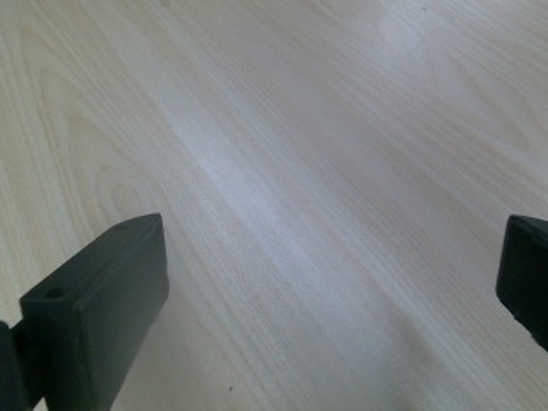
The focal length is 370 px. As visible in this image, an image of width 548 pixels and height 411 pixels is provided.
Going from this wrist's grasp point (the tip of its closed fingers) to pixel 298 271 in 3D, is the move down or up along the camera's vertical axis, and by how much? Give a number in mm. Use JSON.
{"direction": "down", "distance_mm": 19}

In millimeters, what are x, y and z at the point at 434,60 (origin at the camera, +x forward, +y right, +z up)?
(201, 89, 81)

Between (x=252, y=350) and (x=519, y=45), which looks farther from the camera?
(x=519, y=45)

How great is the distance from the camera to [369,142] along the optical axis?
174 mm

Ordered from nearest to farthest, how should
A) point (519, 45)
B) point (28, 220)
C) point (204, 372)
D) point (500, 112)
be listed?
point (204, 372), point (28, 220), point (500, 112), point (519, 45)

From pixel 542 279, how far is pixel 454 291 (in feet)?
0.207

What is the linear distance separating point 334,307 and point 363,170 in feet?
0.210

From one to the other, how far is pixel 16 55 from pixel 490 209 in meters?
0.255

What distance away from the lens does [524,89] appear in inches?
7.42

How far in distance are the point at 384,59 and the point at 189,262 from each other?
0.494 feet

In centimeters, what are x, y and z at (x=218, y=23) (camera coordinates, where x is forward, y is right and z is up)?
(22.2, -3.3, 10.8)

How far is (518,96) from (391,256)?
0.118 metres

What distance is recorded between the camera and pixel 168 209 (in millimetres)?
161

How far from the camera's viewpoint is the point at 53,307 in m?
0.060

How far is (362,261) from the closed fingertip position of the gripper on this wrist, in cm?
4.2

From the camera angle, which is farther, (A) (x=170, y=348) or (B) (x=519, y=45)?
(B) (x=519, y=45)

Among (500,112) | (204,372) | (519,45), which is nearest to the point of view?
(204,372)

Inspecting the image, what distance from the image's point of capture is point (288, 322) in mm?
136

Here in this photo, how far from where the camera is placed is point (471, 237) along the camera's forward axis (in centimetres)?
14.9

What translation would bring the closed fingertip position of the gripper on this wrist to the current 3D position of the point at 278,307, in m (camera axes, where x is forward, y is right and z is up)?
(0.027, -0.014, -0.032)

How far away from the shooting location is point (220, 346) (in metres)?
0.133

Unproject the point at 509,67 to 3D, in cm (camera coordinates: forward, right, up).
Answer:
(19.7, 13.0, 7.6)

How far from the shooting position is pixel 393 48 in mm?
207

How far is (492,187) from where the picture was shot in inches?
6.30

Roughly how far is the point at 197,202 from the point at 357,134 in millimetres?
81

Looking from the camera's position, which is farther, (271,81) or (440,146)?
(271,81)

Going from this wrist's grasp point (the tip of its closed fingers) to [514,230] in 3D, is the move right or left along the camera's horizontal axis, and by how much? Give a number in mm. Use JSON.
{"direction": "right", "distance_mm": 42}
